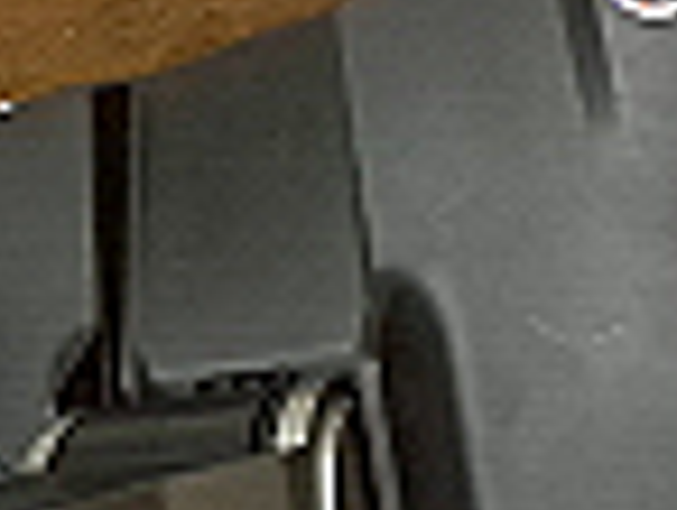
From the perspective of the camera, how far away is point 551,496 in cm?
41.9

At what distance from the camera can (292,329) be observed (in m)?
0.515

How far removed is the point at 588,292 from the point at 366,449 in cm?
13.6

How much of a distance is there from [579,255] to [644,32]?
0.118m

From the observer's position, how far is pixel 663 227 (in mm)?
427

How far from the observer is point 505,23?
1.534 feet

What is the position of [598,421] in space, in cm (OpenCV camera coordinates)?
(12.3, 8.0, 42.0)

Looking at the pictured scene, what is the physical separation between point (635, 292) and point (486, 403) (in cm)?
9.0

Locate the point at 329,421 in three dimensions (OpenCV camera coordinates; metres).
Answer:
(-0.005, 0.076, 0.386)

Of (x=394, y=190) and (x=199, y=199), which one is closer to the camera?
(x=394, y=190)

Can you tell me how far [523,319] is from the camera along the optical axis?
43.8 cm

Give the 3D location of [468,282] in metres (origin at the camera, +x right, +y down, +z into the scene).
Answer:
(0.067, 0.014, 0.449)

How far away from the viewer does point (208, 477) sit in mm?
321

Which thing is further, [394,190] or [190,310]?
[190,310]

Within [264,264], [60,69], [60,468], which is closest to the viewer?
[60,468]

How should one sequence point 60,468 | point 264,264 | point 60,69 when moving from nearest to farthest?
point 60,468 → point 264,264 → point 60,69

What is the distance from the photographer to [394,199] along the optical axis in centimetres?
47.2

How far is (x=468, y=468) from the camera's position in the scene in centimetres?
42.9

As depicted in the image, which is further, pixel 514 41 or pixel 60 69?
pixel 60 69

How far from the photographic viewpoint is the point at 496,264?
44.7 cm

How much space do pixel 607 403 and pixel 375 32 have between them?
0.793 ft

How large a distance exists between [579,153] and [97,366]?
0.322m

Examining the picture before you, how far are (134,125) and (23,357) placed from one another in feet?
0.612
